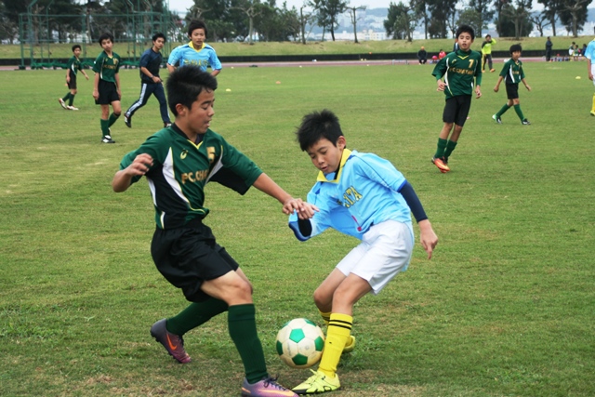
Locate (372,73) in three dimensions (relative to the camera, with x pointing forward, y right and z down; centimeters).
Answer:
(4056, 402, -670)

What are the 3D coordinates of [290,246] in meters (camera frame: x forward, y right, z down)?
(6.99, -0.06, 0.45)

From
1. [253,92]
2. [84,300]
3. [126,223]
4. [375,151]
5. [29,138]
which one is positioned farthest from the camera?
[253,92]

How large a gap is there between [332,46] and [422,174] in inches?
2737

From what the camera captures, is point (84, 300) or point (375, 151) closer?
point (84, 300)

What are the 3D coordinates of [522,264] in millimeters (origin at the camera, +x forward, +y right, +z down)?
(6230, 1854, 545)

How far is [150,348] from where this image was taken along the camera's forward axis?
4.60m

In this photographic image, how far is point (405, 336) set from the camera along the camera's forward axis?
473 centimetres

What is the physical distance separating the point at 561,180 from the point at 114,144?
808cm

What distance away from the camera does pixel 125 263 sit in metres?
6.43

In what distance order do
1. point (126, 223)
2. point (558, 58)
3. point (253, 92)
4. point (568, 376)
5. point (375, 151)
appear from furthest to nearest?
point (558, 58), point (253, 92), point (375, 151), point (126, 223), point (568, 376)

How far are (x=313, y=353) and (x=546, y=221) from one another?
4380mm

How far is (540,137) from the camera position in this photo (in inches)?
560

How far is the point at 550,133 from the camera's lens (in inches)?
579

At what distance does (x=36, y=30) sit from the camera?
216 feet

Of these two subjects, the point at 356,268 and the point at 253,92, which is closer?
the point at 356,268

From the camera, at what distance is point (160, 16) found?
49875 millimetres

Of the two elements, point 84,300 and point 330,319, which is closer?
point 330,319

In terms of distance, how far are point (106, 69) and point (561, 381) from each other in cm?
1230

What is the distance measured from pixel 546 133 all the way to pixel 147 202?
8.85m

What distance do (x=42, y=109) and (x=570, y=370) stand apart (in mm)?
19662

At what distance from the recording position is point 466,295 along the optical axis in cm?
547

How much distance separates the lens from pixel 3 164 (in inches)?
464
